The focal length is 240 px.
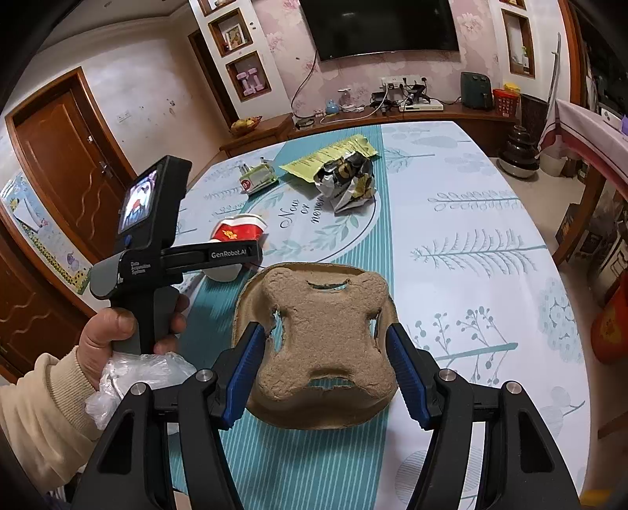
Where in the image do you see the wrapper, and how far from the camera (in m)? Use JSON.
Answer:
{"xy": [347, 179], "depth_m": 0.310}

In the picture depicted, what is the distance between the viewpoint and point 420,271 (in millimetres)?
245

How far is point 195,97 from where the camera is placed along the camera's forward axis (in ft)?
7.969

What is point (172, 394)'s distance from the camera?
0.223 ft

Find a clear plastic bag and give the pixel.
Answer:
(130, 377)

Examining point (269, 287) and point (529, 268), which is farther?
point (529, 268)

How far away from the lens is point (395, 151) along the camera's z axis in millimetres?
411

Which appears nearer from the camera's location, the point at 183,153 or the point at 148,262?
the point at 148,262

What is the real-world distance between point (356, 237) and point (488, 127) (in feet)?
6.896

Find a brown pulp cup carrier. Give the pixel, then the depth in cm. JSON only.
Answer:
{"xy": [322, 334], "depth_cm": 11.2}

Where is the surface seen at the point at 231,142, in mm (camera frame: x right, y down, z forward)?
(-721, -981, 1652)

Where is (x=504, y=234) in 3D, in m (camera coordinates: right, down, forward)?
(0.231, -0.040, 0.244)

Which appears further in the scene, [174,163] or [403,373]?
[174,163]

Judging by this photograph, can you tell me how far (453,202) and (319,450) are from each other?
33.6 centimetres

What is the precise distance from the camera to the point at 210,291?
0.967 feet

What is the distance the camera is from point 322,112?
194.4 centimetres

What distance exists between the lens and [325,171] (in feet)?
1.039

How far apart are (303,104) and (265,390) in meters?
2.435

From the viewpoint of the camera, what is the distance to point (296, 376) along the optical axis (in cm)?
10.3

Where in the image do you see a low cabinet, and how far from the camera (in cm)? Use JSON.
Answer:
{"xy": [393, 114], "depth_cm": 156.2}

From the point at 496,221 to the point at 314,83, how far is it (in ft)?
7.341
